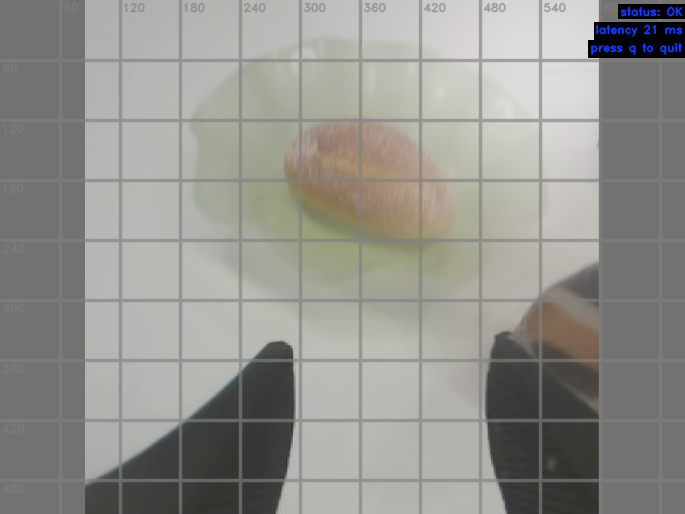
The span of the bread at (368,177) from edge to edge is 0.064 meters.
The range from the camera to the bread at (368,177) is 0.295 meters.
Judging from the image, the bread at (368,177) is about 0.104 meters long.
